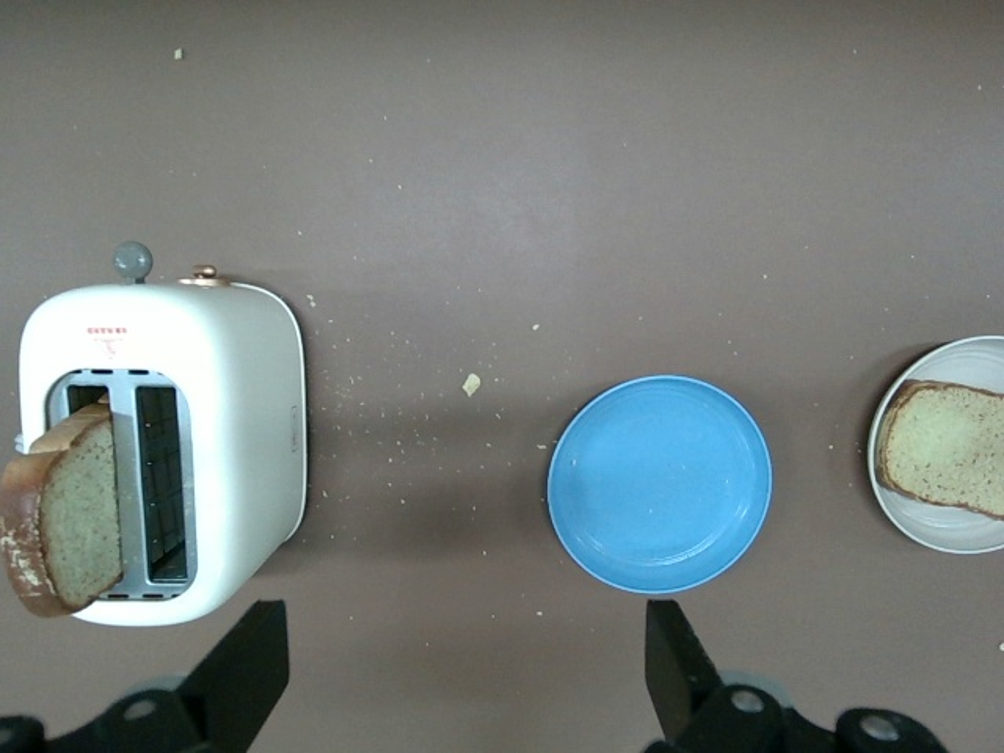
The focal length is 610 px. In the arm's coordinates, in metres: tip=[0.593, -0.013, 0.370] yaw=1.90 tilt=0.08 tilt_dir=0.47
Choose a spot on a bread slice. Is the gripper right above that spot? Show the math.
Bread slice: at (60, 545)
Spot straight below the gripper: (490, 383)
Offset right in the image ~ -0.231 m
Offset up in the image ~ -0.047 m
Image right, in the arm's axes = (cos(yaw), sin(yaw)) = (cos(1.90), sin(1.90)) = (-0.323, 0.946)
Image up, in the arm's axes = (-sin(yaw), cos(yaw)) = (-0.946, -0.323)
Move = offset right * image right + offset up * image up = -0.231 * (-0.323, 0.946) + (-0.047) * (-0.946, -0.323) = (0.119, -0.203) m
Goal = tip + move = (0.593, -0.013) + (0.119, -0.203) = (0.712, -0.216) m
Length of the move = sqrt(0.119**2 + (-0.203)**2) = 0.235 m
Lined up (within 0.02 m)? 0.235 >= 0.02, so no
